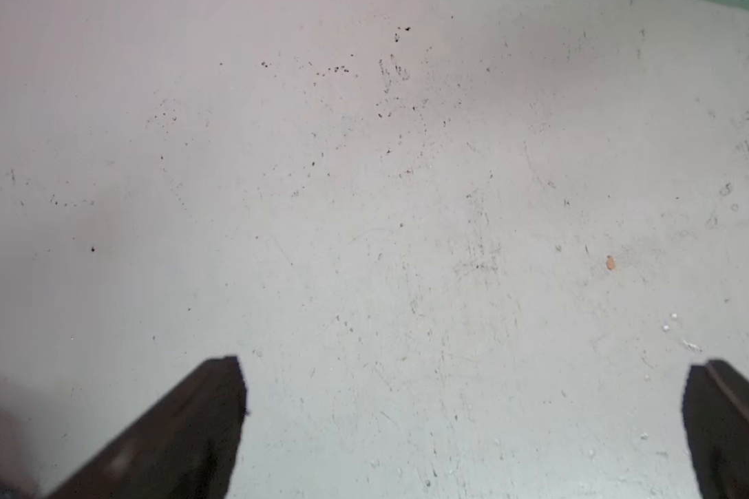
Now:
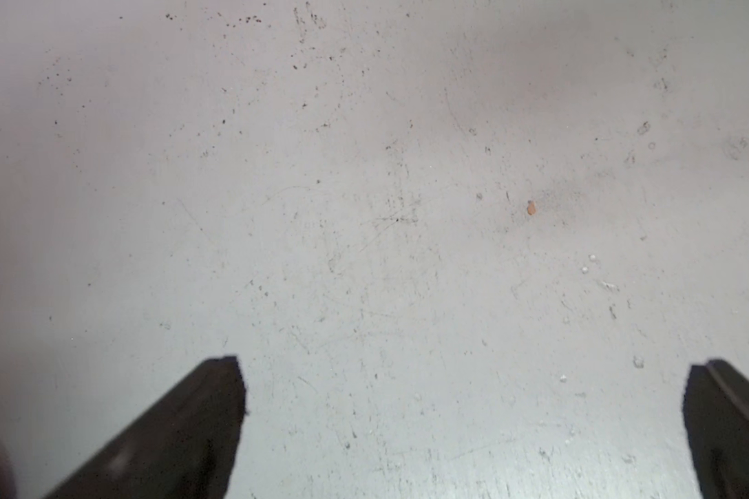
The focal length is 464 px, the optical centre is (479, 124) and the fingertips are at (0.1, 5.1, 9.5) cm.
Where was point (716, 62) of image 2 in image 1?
out of view
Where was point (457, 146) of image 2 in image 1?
[536, 198]
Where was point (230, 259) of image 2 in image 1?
[317, 294]
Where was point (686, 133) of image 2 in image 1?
out of view
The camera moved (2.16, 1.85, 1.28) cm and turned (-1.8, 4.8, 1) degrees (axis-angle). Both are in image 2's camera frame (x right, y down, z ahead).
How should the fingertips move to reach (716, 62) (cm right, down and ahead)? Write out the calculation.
In image 1: out of view, so can't triangulate
Depth by eye ≈ 22.0 cm
Right of the camera ≈ 11.3 cm
Down from the camera ≈ -2.8 cm
Offset = (right, down, depth) − fingertips = (11.3, -2.8, 22.0) − (0.1, 5.1, 9.5) = (11.2, -7.9, 12.5) cm
Would the fingertips close on that exact spot? no
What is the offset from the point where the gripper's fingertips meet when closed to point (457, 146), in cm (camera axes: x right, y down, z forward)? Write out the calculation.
In image 1: (536, 198)
Lens distortion: small
With the camera's turn undone = (536, 198) rotated by (1.8, -4.8, -1) degrees = (498, 182)
Parallax in x = 498 − 457 = 41 px
Pixels from centre = 498 − 479 = 19 px
Depth = (focal length × move right − pixels from centre × move ahead) ÷ parallax = (464 × 2.16 − 19 × 1.28) ÷ 41 = (1002.24 − 24.32) ÷ 41 = 977.92 ÷ 41 = 23.9 cm
Right of the camera = (x − centre x) × depth ÷ focal length = (457 − 479) × 23.9 ÷ 464 = -1.1 cm
Down from the camera = (y − centre y) × depth ÷ focal length = (146 − 124) × 23.9 ÷ 464 = 1.1 cm
Offset = (right, down, depth) − fingertips = (-1.1, 1.1, 23.9) − (0.1, 5.1, 9.5) = (-1.2, -4.0, 14.4) cm
Would the fingertips close on that exact spot? no
